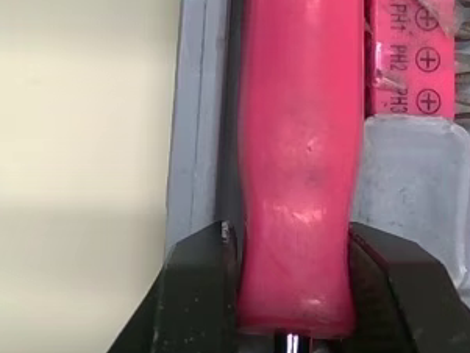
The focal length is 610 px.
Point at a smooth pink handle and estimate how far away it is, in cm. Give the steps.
Pixel: (305, 36)
Endpoints: (241, 92), (363, 92)
Apparent size = 363 - 241 = 122 px
Physical size ≈ 2.0 cm
Distance from the camera = focal length × physical size / apparent size = 610 × 2.0 / 122 = 10.0 cm
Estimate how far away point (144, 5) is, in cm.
12.3
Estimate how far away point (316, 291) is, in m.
0.087
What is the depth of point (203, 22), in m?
0.105
